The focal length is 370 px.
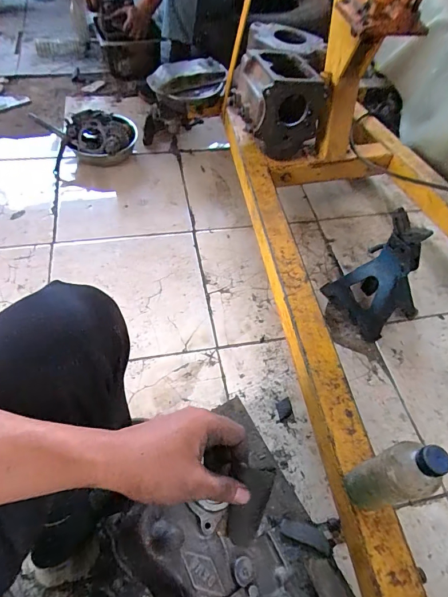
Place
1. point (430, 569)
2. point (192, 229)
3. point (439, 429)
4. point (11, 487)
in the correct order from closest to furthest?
point (11, 487), point (430, 569), point (439, 429), point (192, 229)

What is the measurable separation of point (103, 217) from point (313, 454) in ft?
2.777

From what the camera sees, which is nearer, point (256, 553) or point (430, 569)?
point (256, 553)

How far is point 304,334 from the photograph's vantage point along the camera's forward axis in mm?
730

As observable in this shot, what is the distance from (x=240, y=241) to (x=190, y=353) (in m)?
0.357

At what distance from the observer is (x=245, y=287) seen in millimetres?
985

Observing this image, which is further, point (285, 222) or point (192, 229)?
point (192, 229)

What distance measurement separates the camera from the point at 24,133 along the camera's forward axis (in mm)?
1164

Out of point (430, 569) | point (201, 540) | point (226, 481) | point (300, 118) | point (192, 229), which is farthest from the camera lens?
point (192, 229)

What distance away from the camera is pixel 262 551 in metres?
0.482

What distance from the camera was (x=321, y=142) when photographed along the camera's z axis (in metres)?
0.941

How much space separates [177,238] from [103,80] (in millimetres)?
706

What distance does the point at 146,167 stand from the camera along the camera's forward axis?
117.9 centimetres

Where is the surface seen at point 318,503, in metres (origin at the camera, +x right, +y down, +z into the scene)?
(0.184, 0.398, 0.712)

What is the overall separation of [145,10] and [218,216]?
2.021ft

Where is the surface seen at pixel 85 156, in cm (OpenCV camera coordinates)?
(-40.6, -41.6, 109.6)

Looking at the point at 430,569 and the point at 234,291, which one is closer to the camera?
the point at 430,569

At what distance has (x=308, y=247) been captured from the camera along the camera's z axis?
1.063m

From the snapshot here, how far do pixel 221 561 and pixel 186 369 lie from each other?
1.416 feet

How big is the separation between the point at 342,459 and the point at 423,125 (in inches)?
40.01

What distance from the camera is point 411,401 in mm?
828

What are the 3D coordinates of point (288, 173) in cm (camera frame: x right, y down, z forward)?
(17.5, -34.1, 101.3)

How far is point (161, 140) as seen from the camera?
4.027ft
